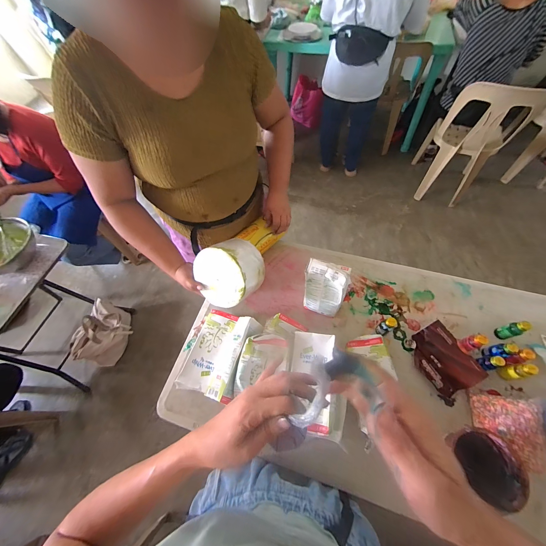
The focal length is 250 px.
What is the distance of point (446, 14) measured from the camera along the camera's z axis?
159.5cm

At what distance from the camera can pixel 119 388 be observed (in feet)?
4.287

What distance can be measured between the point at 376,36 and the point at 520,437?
63.28 inches

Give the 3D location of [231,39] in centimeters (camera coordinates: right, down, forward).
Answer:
(-7.9, -44.7, 47.3)

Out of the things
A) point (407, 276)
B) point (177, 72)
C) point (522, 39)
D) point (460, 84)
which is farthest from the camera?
point (460, 84)

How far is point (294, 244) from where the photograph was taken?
33.50 inches

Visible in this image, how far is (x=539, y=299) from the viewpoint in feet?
2.163

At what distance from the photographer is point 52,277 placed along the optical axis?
1.478 meters

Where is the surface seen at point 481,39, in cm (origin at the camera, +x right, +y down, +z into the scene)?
(102.8, -115.0, 122.0)

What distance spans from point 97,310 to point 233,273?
1119 mm

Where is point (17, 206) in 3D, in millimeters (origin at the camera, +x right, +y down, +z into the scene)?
(-1238, -323, 1196)

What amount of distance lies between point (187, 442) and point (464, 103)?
1.801 meters

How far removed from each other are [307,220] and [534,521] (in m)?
1.701

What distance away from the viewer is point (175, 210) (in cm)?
63.5

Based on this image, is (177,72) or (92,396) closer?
(177,72)

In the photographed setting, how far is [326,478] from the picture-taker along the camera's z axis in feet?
1.727

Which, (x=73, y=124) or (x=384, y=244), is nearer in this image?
(x=73, y=124)

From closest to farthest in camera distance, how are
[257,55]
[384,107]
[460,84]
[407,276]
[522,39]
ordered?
[257,55]
[407,276]
[522,39]
[460,84]
[384,107]

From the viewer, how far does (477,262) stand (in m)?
1.434

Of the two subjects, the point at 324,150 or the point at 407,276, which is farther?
the point at 324,150

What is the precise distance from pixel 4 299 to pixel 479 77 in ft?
7.669

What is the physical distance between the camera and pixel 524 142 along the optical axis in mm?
1564

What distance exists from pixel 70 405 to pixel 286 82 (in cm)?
287.2
